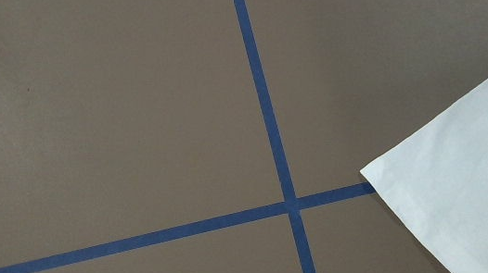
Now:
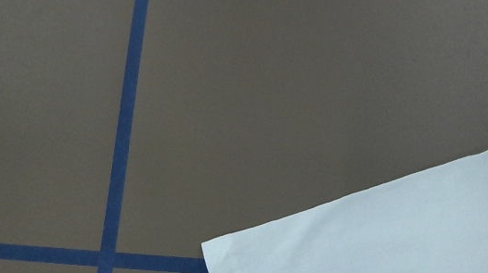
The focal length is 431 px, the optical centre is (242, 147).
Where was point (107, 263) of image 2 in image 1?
[293, 208]
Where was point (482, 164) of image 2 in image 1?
out of view
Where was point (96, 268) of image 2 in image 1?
[286, 214]
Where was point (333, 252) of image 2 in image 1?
[462, 145]
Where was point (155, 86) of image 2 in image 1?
[278, 69]
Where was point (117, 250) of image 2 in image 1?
[297, 196]
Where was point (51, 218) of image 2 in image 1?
[238, 189]
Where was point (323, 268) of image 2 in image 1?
[459, 160]
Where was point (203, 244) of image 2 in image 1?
[362, 171]
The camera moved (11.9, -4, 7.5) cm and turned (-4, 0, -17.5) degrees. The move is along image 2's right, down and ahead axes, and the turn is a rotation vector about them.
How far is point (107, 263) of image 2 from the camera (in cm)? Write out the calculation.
Match in image 1: (293, 208)
Lens distortion: small
With the camera's turn undone = (293, 208) rotated by (4, 0, 17.5) degrees = (277, 190)
Parallax in x = 277 - 107 = 170 px
Pixels from centre = 277 - 242 = 35 px
Depth = (focal length * move right - pixels from centre * move ahead) / parallax = (431 * 11.9 - 35 * 7.5) / 170 = (5128.9 - 262.5) / 170 = 4866.4 / 170 = 28.6 cm
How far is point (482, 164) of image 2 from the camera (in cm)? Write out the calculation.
Match in image 1: out of view, so can't triangulate
Depth by eye ≈ 29.7 cm
